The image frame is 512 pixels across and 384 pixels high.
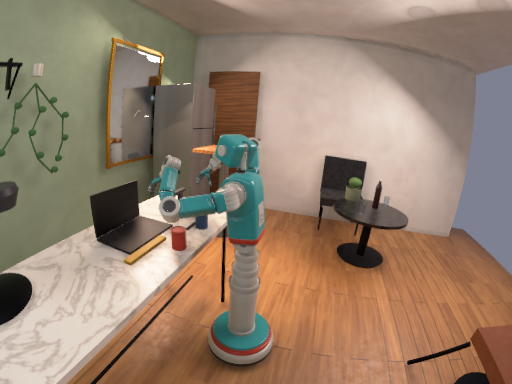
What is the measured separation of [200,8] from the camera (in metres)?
2.31

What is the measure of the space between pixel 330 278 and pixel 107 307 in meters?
1.94

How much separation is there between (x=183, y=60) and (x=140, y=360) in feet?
11.94

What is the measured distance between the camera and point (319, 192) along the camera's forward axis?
350.9 cm

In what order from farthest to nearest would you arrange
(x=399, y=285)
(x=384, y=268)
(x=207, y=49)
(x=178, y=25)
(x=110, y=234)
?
(x=207, y=49) > (x=178, y=25) > (x=384, y=268) > (x=399, y=285) > (x=110, y=234)

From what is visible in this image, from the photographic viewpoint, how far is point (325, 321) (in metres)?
1.57

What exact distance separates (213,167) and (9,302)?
3.441 ft

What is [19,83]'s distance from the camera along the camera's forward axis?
108.7 cm

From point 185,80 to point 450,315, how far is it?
4366 mm

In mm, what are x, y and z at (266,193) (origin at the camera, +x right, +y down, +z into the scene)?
(160, 23, 3736)

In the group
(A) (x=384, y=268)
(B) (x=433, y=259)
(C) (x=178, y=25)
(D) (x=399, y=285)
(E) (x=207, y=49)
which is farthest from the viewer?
(E) (x=207, y=49)

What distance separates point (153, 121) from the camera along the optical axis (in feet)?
8.96

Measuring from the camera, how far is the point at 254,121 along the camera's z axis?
11.257ft

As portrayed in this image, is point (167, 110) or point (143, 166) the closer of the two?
point (167, 110)

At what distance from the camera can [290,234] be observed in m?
2.97

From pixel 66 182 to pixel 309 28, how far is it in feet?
11.09

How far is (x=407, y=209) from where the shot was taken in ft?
10.46

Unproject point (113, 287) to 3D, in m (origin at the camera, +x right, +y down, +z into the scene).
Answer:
(-0.495, 0.332, 0.706)

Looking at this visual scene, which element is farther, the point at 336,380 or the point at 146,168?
the point at 146,168

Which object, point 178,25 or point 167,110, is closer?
point 167,110

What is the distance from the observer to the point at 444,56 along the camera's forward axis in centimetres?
236.6

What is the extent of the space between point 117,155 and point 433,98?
4.12m

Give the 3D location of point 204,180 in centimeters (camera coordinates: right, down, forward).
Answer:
(-67.3, -15.0, 314.9)
